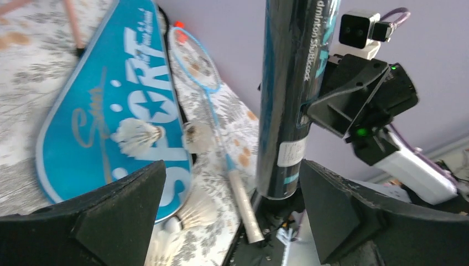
Would the left-right distance between the white feather shuttlecock at (196,214) and the black tube at (300,19) start shrinking if the white feather shuttlecock at (196,214) rolled toward the left of the picture? -> no
If the picture were flipped upside down, would the black tube at (300,19) be below the white feather shuttlecock at (196,214)? -> yes
If the image were flipped only top to bottom, which side of the black tube at (300,19) would the white feather shuttlecock at (196,214) be on, left or right? -> left
If this photo were converted to a disparity image with closer points shown lighter, which would be darker, the white racket handle at (248,216) or the black tube at (300,19)? -> the white racket handle
